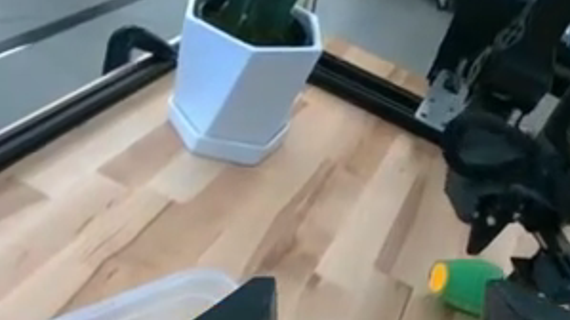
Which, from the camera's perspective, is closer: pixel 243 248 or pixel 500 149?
pixel 500 149

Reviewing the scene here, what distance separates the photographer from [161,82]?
73.6 cm

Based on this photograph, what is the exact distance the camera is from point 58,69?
231.6 cm

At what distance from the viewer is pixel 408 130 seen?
81.5cm

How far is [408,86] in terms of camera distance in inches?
35.05

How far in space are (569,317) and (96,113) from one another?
619mm

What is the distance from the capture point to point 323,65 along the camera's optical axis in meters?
0.860

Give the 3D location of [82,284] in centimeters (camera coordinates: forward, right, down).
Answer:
(47.6, -15.3, 9.6)

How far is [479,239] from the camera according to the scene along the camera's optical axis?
55.6 centimetres

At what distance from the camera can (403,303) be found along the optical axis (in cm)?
55.2

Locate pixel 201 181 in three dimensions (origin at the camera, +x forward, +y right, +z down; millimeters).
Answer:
(612, -81, 22)

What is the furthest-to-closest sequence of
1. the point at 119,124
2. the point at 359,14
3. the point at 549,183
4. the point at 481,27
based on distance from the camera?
1. the point at 359,14
2. the point at 481,27
3. the point at 119,124
4. the point at 549,183

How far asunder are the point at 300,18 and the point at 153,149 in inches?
7.82

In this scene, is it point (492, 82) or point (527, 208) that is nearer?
point (527, 208)

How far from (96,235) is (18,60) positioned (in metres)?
1.986

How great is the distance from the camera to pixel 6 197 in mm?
527

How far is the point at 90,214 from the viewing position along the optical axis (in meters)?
0.537

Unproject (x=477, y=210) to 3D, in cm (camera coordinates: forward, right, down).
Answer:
(44.6, 14.2, 3.7)

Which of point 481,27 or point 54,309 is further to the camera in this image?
point 481,27

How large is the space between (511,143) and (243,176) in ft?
0.914

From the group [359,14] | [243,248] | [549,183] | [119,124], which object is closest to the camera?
[549,183]

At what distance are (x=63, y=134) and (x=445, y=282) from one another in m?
0.390

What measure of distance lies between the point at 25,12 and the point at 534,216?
2.527 m
